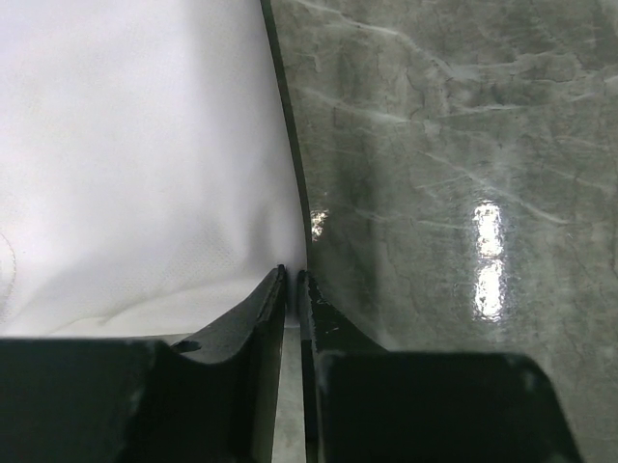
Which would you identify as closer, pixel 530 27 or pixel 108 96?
pixel 530 27

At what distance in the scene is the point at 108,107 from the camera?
0.510 feet

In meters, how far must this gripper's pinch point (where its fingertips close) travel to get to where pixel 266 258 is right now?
0.014

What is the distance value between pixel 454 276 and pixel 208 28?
0.132 metres

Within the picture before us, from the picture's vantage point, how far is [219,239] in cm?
15.6

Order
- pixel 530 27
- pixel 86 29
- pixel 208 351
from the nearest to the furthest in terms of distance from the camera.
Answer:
1. pixel 208 351
2. pixel 530 27
3. pixel 86 29

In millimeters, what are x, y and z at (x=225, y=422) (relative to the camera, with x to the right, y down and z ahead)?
(-14, 32, 63)

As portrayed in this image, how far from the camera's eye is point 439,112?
134 millimetres

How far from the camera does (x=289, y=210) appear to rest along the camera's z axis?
14.9 centimetres

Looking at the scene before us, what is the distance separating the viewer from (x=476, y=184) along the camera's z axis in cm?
13.5

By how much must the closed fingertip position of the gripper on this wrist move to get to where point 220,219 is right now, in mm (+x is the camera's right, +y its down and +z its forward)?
(-30, -24, 5)

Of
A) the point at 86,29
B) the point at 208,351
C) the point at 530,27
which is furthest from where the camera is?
the point at 86,29

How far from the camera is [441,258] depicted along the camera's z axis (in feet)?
0.463

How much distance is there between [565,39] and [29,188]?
222 mm

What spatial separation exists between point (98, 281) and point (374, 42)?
6.01 inches

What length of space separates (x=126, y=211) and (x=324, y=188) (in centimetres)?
8.6

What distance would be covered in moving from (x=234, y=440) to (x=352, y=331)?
3.3 cm

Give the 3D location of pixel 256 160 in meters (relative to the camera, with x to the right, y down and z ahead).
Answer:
(-0.020, -0.029, 0.148)

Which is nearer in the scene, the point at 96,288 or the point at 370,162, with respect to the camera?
the point at 370,162

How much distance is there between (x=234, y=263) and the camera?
0.157 meters

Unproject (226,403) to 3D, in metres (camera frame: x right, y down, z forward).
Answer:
(-0.014, 0.029, 0.063)

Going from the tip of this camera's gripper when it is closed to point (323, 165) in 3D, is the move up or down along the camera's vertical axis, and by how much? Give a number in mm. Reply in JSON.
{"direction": "up", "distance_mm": 44}

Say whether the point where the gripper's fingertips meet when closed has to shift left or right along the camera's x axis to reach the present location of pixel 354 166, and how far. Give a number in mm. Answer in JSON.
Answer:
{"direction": "right", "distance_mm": 24}

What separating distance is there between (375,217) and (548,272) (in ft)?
0.212

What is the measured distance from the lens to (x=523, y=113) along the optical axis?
5.04 inches

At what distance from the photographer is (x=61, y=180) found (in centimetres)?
16.6
